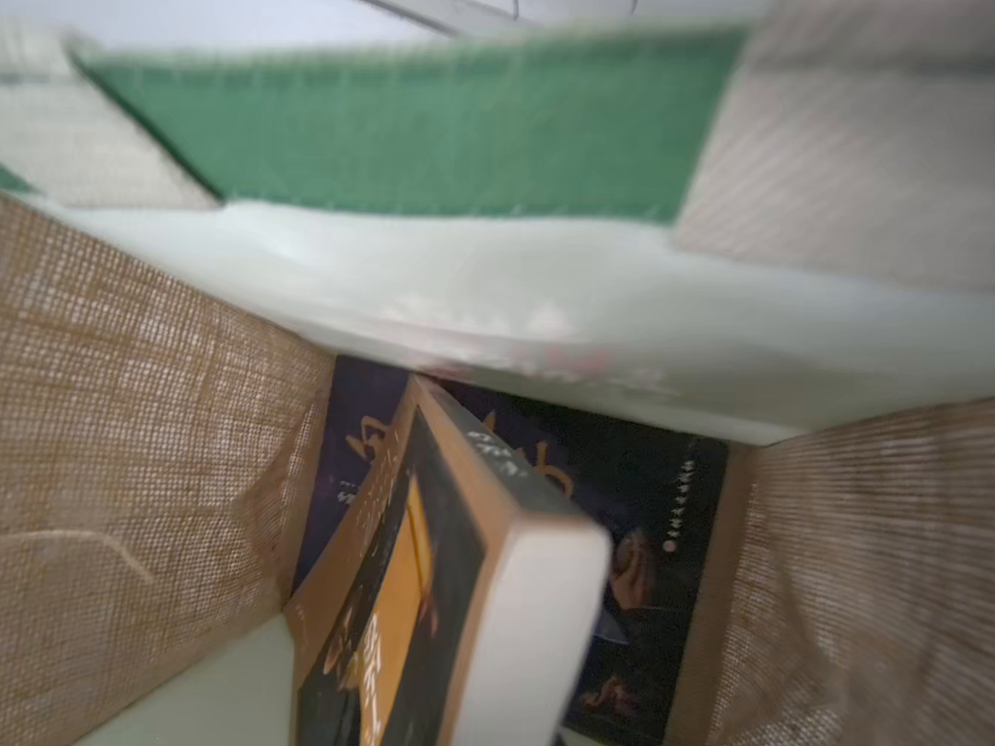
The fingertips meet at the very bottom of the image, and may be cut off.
**Question:** what's the forward distance to the dark book at (x=647, y=563) from the fingertips along the gripper's axis
In metres, please. Tell me briefly.
**Answer:** 0.127 metres forward.

**Question:** Which way must you shift to be aligned with the dark book at (x=647, y=563): left or right? Tell me briefly.
**Answer:** Easy: right.

